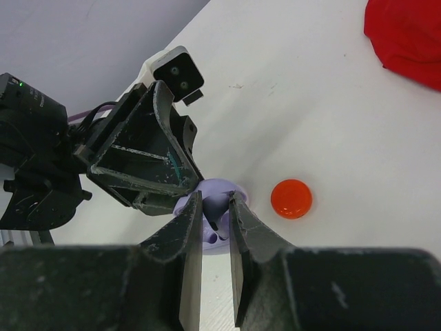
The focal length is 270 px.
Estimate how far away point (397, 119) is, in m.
0.32
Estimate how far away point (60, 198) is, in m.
0.27
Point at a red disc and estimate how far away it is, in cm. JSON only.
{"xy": [290, 199], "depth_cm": 31.7}
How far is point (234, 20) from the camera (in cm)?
55.6
